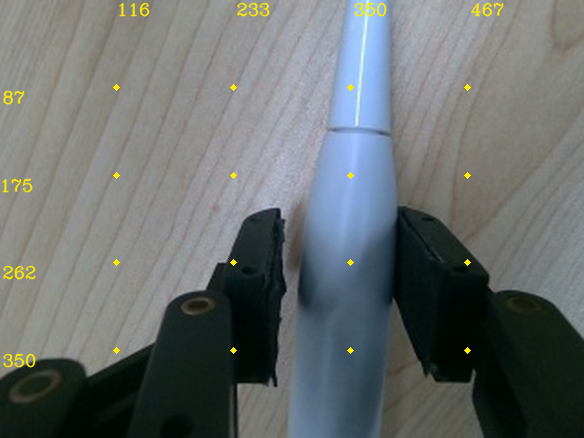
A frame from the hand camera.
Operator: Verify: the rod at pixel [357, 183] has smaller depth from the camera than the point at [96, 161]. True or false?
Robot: True
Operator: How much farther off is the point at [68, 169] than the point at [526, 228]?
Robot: 2.7 cm
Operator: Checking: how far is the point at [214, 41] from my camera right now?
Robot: 11.6 cm
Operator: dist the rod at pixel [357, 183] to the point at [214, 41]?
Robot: 6.6 cm
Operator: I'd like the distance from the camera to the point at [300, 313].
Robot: 9.1 cm
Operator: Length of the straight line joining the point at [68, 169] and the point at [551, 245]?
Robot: 14.7 cm
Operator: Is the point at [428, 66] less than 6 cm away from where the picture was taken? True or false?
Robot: False
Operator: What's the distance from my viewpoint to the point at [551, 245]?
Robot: 10.2 cm
